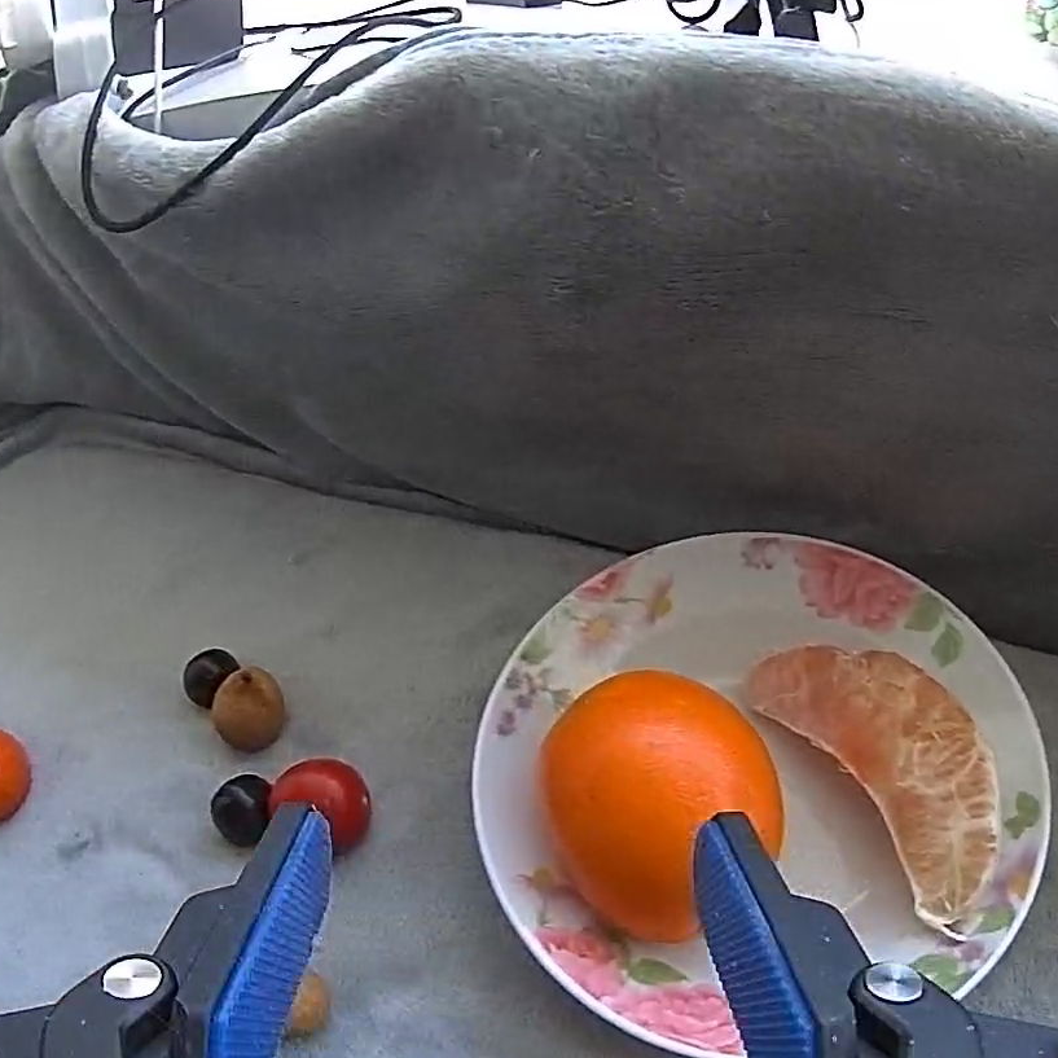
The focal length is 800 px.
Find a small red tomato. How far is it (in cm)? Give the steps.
Location: (323, 772)
Edges: (283, 772), (368, 824)
Span in the image = sqrt((368 - 283)**2 + (824 - 772)**2) = 100 px
True span ~ 3.2 cm
Distance from the camera = focal length * true span / span in the image = 800 * 3.2 / 100 = 25.6 cm
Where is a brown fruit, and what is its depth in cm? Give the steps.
Location: (251, 701)
Edges: (230, 675), (266, 746)
Span in the image = sqrt((266 - 230)**2 + (746 - 675)**2) = 80 px
True span ~ 2.8 cm
Distance from the camera = focal length * true span / span in the image = 800 * 2.8 / 80 = 28.0 cm
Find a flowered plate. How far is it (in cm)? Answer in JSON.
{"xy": [705, 607], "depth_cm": 27.3}
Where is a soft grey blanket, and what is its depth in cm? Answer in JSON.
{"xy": [618, 292], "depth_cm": 21.9}
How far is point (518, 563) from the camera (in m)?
0.32
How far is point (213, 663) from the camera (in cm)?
29.0
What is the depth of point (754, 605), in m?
0.27
